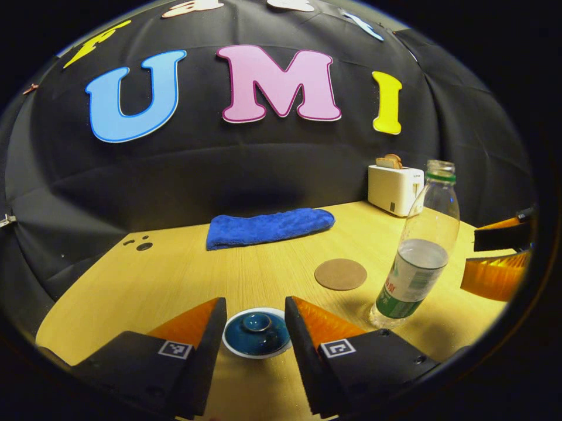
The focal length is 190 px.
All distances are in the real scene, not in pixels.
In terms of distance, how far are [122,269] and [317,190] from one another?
0.64 metres

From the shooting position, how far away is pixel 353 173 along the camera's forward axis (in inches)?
24.40

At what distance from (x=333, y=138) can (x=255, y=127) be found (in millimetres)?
249

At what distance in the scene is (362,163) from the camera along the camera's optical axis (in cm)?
60.8

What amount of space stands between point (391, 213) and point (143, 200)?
2.641 ft

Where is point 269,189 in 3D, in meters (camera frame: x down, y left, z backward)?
(-0.073, 0.034, -0.571)

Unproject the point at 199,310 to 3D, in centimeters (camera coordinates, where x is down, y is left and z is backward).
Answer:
(8.6, 5.7, -11.1)

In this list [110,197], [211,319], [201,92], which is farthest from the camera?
[110,197]

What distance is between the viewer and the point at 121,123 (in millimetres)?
310

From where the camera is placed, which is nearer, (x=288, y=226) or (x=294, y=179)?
(x=288, y=226)

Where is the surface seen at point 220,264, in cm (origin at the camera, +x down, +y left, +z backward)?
(13.0, 12.5, -36.5)

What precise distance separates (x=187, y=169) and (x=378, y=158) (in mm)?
657

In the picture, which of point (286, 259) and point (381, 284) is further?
point (286, 259)

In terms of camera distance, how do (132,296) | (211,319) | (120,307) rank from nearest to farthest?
1. (211,319)
2. (120,307)
3. (132,296)

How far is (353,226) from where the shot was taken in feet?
1.62

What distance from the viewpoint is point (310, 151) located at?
1.785 ft

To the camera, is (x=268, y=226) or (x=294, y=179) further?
(x=294, y=179)

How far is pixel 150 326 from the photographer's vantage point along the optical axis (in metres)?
0.17

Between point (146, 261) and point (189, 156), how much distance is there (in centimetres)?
34.2

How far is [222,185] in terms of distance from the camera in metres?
0.52

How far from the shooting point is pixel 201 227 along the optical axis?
22.02 inches

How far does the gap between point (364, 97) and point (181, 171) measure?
0.65m

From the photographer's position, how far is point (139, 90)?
0.949 feet
